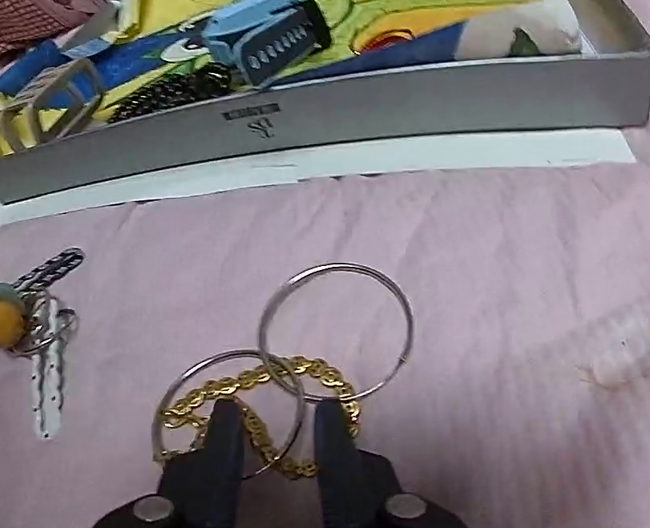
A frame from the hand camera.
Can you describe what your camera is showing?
Two silver-coloured rings and a gold chain lie on a pink cloth near my black gripper jaws, with keys on the left and a grey box holding hair clips and colourful fabric behind them.
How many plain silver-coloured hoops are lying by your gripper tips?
There are two silver-coloured hoops by the gripper tips.
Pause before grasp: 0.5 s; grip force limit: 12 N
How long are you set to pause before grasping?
0.5 s
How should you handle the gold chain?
Lift it gently, without snagging or pulling.
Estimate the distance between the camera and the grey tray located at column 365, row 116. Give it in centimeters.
The depth of the grey tray located at column 365, row 116 is 18.5 centimetres.
